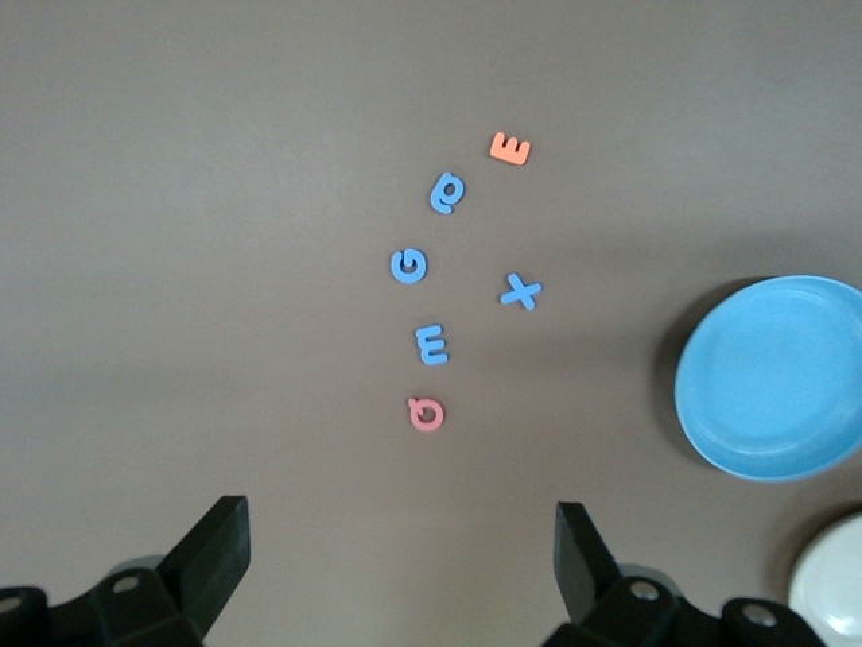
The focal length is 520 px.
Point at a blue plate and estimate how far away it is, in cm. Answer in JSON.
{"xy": [771, 364], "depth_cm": 49.4}
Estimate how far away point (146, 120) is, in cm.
46.5
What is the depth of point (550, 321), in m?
0.497
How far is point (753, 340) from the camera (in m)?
0.483
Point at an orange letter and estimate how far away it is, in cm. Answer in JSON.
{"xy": [504, 148], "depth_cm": 45.5}
